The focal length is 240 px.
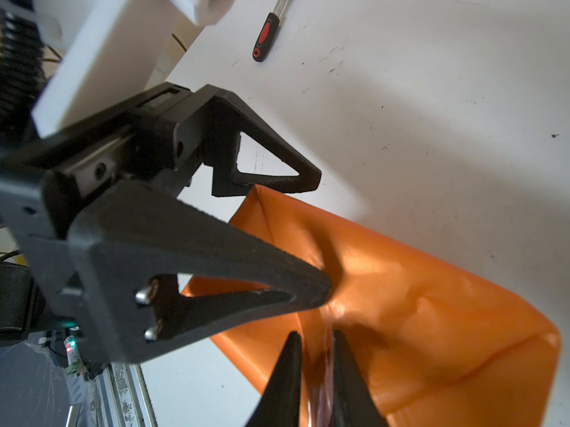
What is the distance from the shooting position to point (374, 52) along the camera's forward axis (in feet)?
0.878

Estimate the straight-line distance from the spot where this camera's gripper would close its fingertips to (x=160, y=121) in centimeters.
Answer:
10.4

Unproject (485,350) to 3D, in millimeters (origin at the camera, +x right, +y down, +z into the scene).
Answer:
(63, 40, 68)

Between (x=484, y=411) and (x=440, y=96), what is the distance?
0.243m

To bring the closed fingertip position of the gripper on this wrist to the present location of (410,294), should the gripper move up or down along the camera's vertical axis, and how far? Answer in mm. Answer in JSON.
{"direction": "up", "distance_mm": 20}

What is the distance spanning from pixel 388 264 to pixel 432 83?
0.225m

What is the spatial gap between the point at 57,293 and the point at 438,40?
1.109 ft

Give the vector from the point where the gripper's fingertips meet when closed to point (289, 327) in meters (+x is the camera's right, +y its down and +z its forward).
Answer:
(-0.009, -0.002, 0.012)

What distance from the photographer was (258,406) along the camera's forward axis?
63 mm

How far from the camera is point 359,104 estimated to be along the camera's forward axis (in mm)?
262

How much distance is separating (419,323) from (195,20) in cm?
12.3

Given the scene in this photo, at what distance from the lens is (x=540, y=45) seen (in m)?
0.181

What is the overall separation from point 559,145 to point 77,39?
28.8cm

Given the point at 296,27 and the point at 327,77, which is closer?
the point at 327,77

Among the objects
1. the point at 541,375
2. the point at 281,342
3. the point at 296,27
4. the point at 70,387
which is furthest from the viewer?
the point at 70,387

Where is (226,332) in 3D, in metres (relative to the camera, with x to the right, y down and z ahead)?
(-0.026, 0.051, 0.115)

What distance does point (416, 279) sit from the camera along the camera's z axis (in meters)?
0.083

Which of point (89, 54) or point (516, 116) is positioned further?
point (516, 116)

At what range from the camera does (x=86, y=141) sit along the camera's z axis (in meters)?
0.087

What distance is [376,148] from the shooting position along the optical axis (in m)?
0.239

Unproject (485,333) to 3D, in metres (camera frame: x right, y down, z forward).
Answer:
(0.064, 0.036, 0.069)

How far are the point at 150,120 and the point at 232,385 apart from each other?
26.2 centimetres

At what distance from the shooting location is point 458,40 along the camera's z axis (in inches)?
8.66

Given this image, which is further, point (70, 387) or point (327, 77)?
point (70, 387)

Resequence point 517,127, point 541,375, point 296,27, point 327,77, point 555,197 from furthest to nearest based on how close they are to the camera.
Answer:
point 296,27
point 327,77
point 517,127
point 555,197
point 541,375

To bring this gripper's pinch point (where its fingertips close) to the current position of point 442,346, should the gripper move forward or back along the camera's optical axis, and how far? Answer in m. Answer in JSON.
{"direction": "back", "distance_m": 0.021}

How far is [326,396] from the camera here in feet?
0.204
